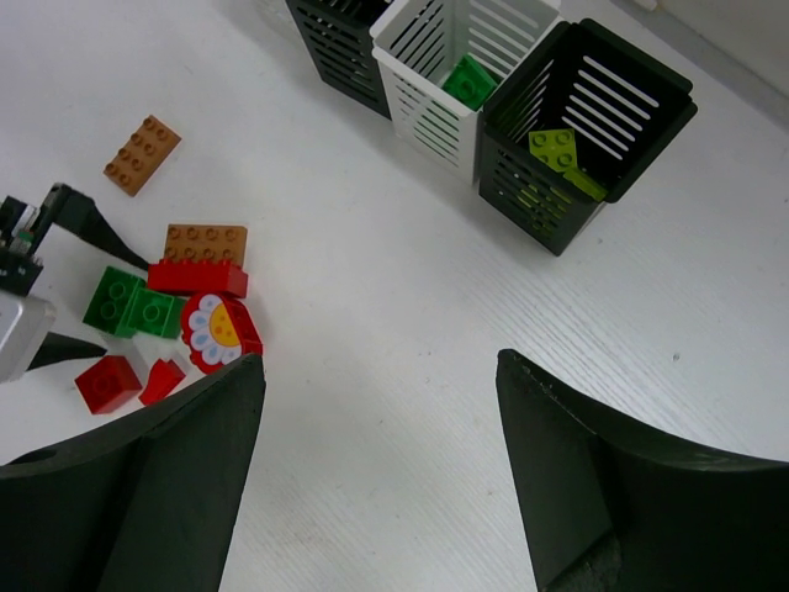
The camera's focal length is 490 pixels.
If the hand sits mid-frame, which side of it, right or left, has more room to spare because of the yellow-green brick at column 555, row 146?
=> left
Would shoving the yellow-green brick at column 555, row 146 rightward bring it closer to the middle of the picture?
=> no
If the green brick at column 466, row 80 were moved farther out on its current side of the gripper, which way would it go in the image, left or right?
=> right
